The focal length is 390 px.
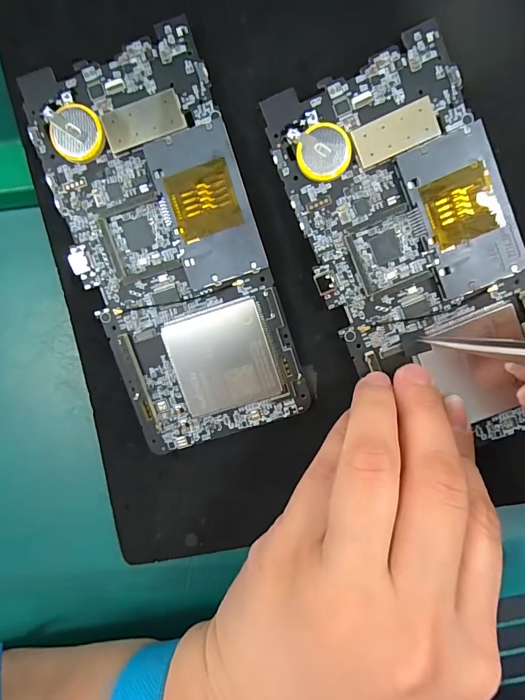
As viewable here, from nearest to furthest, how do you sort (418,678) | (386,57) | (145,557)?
(418,678) → (386,57) → (145,557)

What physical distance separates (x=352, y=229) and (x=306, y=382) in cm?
6.4

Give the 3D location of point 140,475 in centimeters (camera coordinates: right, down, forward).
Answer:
(-5.5, 5.6, 17.7)

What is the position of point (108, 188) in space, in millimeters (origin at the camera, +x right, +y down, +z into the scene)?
(-60, -63, 155)

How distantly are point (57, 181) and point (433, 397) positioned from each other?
0.164 m

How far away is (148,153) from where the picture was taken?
0.488 ft

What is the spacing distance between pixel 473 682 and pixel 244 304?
5.38 inches

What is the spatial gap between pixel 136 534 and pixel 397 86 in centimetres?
21.1

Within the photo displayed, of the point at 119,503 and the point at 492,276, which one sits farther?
the point at 119,503

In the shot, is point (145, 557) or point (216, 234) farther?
point (145, 557)

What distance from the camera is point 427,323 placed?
15.7 centimetres

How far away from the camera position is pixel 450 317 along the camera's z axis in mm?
157

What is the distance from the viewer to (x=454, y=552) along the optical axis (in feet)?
0.360

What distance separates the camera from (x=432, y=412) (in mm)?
134

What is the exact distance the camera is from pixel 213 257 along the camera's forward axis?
0.154m

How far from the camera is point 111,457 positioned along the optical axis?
0.176 meters

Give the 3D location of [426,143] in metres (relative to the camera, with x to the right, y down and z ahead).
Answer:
(0.060, -0.076, 0.144)

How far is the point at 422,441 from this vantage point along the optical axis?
0.406ft

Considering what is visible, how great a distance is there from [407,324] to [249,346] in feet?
0.210

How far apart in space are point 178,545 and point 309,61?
0.205 m

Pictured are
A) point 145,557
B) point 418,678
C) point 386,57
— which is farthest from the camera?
point 145,557

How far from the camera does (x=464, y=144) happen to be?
0.144 metres

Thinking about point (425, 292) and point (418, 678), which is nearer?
point (418, 678)
